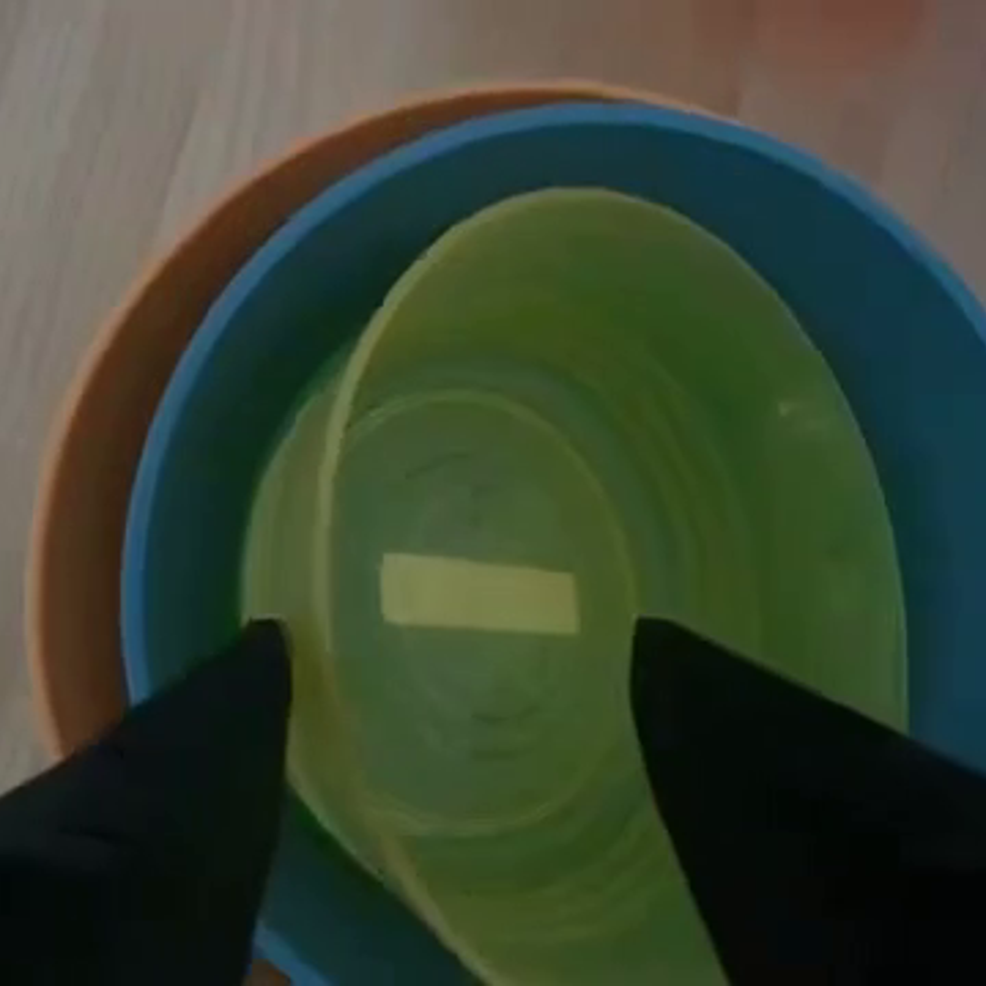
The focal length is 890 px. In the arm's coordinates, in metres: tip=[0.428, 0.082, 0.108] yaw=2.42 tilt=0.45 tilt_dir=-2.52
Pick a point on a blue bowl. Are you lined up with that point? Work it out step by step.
Blue bowl: at (932, 412)
Where the gripper would land: (384, 619)
Gap right in the picture ≈ 0.087 m
Gap up in the picture ≈ 0.038 m
Picture right, in the arm's axes = (cos(yaw), sin(yaw)) = (cos(2.42), sin(2.42)) = (-0.751, 0.661)
Picture up, in the arm's axes = (-sin(yaw), cos(yaw)) = (-0.661, -0.751)
Move = gap right · picture right + gap up · picture up = 0.087 · (-0.751, 0.661) + 0.038 · (-0.661, -0.751) = (-0.090, 0.029) m
New position = tip + move = (0.428, 0.082) + (-0.090, 0.029) = (0.338, 0.111) m
Distance to move = √((-0.090)² + 0.029²) = 0.095 m
Lined up (within 0.02 m)? 0.095 ≥ 0.02, so no
